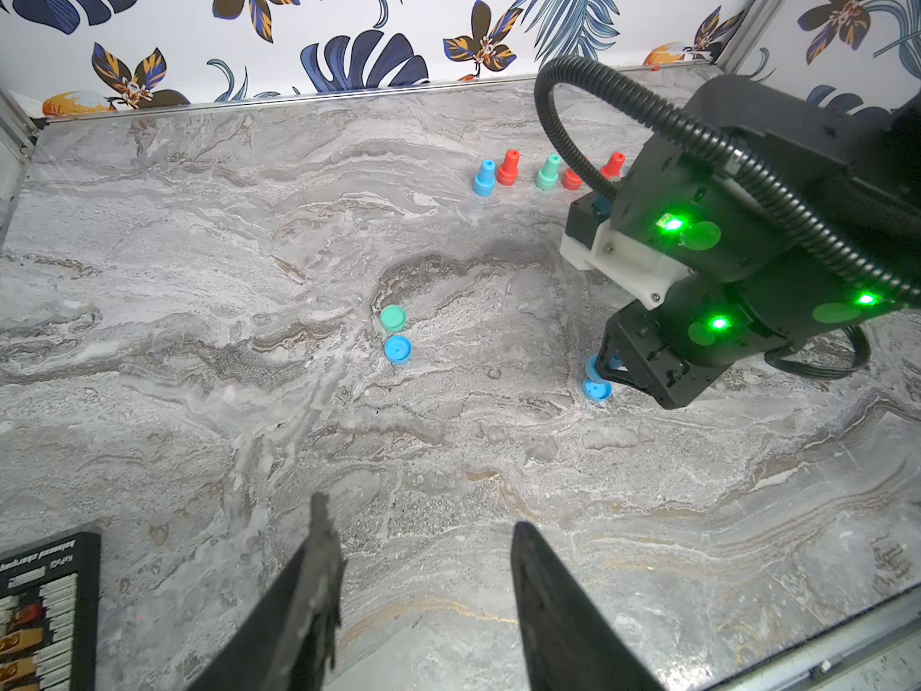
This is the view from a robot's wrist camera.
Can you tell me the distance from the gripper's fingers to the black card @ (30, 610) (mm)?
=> I'd put it at 323 mm.
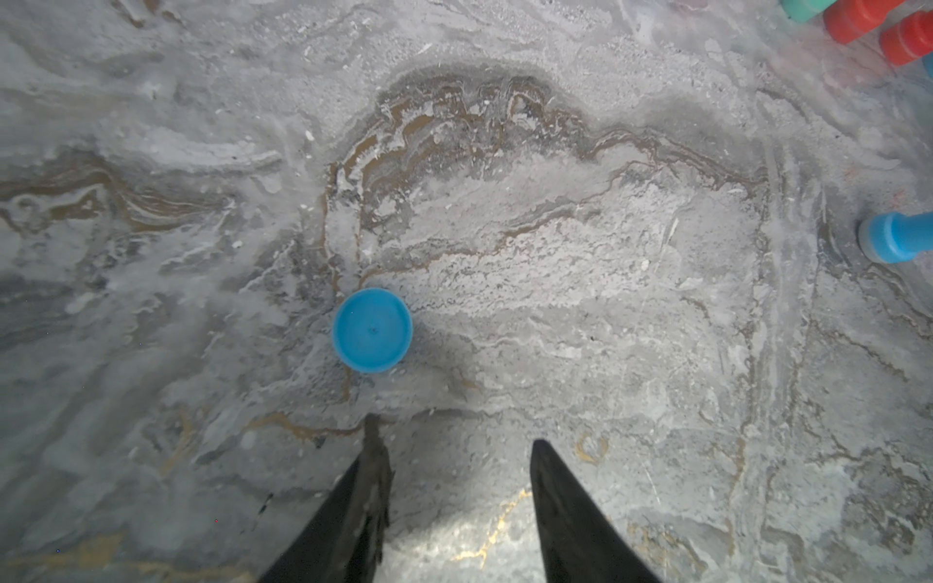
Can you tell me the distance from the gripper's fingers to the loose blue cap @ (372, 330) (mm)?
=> I'd put it at 47 mm.
